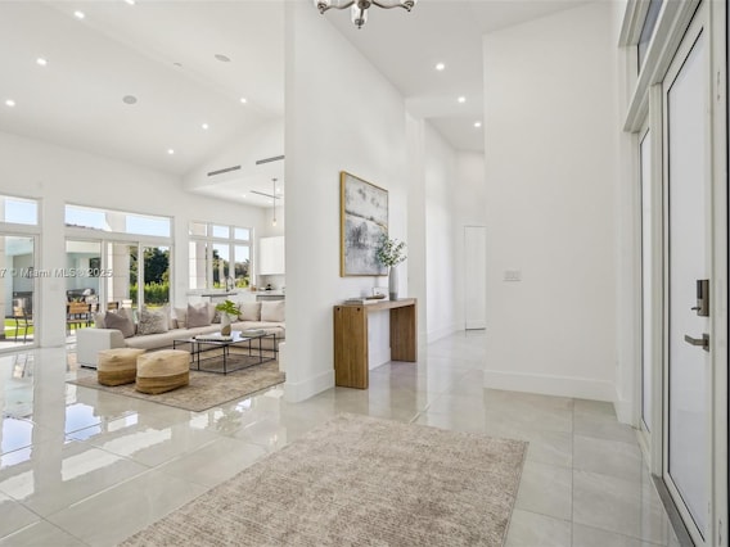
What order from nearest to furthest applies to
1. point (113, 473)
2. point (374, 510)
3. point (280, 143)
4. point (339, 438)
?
point (374, 510) → point (113, 473) → point (339, 438) → point (280, 143)

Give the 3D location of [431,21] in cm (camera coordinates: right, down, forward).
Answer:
(73, -278, 455)

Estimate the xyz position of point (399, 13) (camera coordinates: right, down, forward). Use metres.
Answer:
(0.36, -2.79, 4.42)

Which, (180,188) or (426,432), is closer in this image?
(426,432)

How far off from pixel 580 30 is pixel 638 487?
13.0ft

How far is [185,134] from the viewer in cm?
833

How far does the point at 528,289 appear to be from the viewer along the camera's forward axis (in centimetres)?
420

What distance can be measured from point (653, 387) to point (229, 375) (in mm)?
4208

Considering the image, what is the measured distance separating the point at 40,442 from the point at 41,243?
581cm

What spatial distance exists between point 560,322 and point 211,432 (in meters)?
3.30

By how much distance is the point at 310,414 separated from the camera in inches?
140

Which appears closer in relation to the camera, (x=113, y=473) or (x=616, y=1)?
(x=113, y=473)

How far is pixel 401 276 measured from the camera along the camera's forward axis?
643 centimetres

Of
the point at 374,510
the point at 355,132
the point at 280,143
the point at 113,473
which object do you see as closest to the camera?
the point at 374,510

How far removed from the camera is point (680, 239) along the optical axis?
2.07 m

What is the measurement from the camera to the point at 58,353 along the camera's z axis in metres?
6.79

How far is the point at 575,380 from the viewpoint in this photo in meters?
3.98

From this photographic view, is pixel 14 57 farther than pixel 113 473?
Yes

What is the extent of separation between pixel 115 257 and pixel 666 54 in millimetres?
9533

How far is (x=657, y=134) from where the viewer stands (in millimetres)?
2388

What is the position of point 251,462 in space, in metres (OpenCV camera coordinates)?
(-0.72, 1.19, 2.58)

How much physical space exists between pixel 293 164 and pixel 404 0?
165cm

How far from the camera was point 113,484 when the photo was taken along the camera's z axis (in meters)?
2.33
